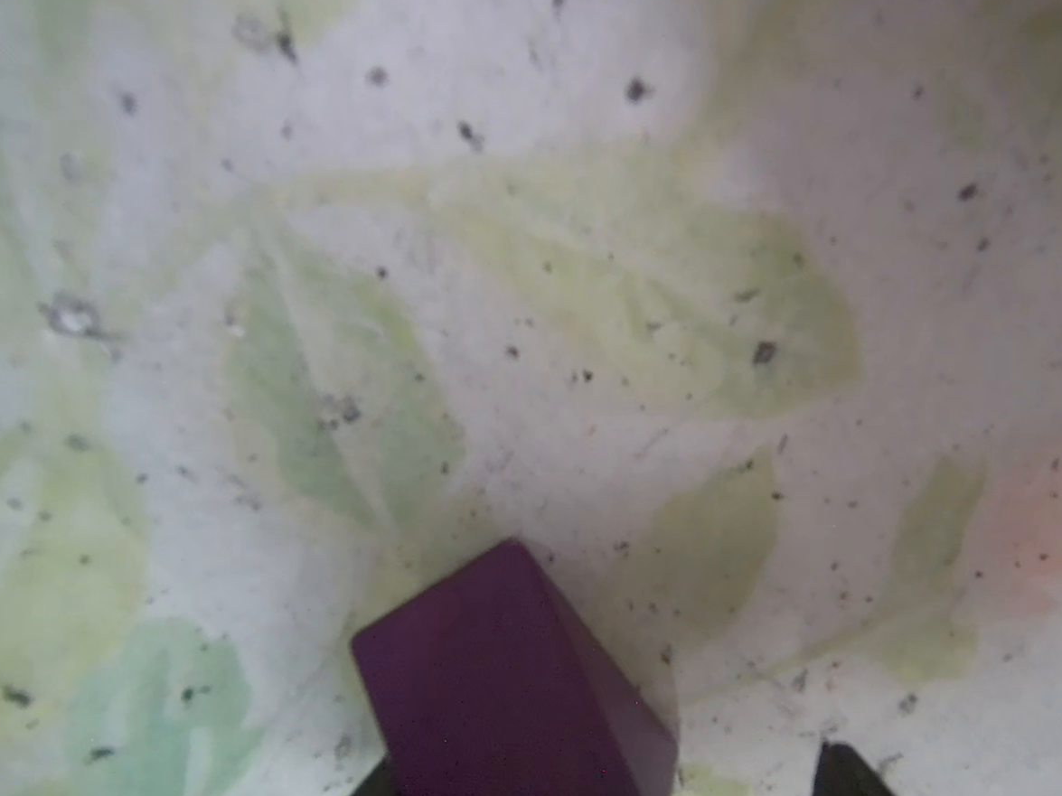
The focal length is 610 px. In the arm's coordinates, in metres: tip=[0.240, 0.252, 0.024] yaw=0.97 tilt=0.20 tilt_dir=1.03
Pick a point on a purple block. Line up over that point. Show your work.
Purple block: at (531, 750)
Where the gripper would land: (596, 710)
Error right in the picture ≈ -0.012 m
Error up in the picture ≈ 0.018 m (measured parallel to the ground, though from here the point appears below the landing spot)
Picture right, in the arm's axes = (cos(yaw), sin(yaw)) = (cos(0.97), sin(0.97)) = (0.565, 0.825)
Picture up, in the arm's axes = (-sin(yaw), cos(yaw)) = (-0.825, 0.565)
Move = error right × picture right + error up × picture up = -0.012 × (0.565, 0.825) + 0.018 × (-0.825, 0.565) = (-0.022, 0.000) m
Target = tip + move = (0.240, 0.252) + (-0.022, 0.000) = (0.218, 0.252) m
Distance to move = √((-0.022)² + 0.000²) = 0.022 m
Lined up before the move (within 0.02 m)? 0.022 ≥ 0.02, so no
